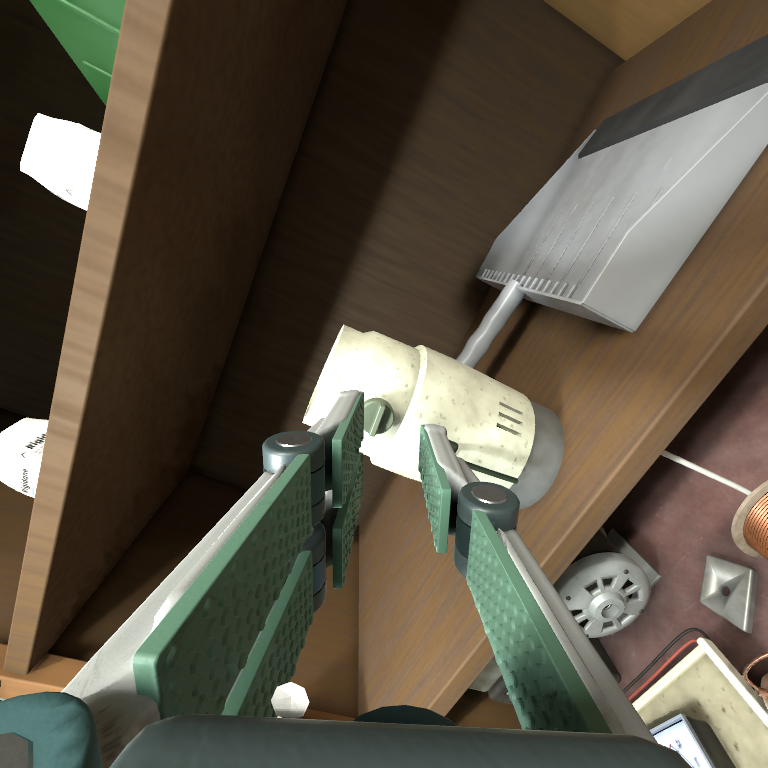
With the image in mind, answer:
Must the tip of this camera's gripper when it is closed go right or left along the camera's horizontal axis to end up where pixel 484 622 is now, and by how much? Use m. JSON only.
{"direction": "right", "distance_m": 0.025}

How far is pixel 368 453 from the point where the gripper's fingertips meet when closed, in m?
0.10

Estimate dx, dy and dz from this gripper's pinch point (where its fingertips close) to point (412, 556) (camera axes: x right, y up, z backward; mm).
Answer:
(31, -170, -264)

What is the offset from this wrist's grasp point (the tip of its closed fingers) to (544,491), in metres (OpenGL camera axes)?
(0.119, -0.043, -0.103)

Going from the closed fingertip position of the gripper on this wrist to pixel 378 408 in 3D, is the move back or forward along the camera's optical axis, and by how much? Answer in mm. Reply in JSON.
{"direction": "forward", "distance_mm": 57}

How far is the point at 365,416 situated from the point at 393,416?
1.8cm

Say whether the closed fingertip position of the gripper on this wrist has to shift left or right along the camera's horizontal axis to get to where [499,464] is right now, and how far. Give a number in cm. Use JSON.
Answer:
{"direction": "right", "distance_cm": 8.0}

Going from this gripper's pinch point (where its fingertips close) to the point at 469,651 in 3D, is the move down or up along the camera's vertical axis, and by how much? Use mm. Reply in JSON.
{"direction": "down", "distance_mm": 172}

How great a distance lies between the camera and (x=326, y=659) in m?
0.45

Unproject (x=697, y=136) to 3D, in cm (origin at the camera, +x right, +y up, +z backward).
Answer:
(23.3, 18.4, -26.8)

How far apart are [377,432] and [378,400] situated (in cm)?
2.2

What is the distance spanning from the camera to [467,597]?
1.023 feet

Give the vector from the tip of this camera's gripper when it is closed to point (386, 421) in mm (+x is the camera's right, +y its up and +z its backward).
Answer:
(-2, 14, -65)

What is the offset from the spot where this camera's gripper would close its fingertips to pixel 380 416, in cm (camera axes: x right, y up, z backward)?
(-0.6, 1.8, -5.7)

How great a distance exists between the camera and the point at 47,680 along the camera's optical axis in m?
0.32

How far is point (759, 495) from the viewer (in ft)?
0.97

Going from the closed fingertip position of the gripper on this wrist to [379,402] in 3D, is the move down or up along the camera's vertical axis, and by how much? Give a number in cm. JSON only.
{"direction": "up", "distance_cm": 2.7}

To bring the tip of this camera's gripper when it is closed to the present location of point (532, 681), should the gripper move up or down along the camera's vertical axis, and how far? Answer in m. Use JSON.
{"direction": "down", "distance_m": 0.021}

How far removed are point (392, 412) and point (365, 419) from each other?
0.02m

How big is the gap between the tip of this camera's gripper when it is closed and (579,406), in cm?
18.3
